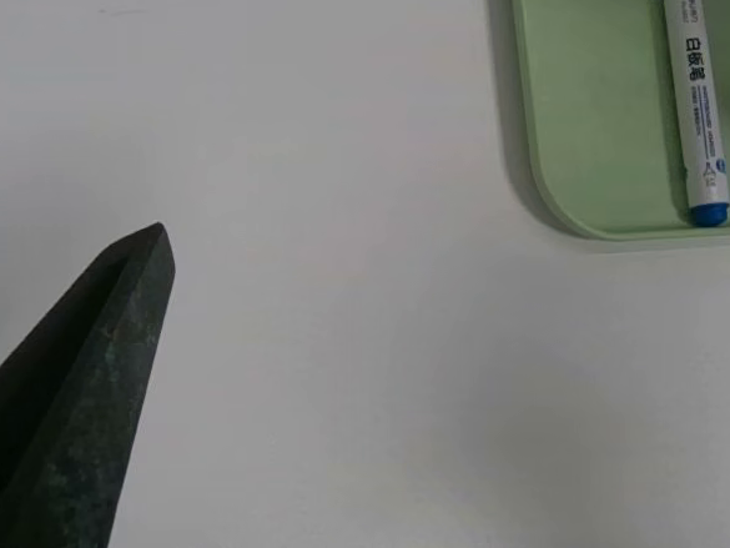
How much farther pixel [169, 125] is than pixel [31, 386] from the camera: 19.6cm.
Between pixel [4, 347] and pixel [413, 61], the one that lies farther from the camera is pixel [413, 61].
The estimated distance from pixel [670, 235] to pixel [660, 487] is 10.2cm.
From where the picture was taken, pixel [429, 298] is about 30.3cm away.
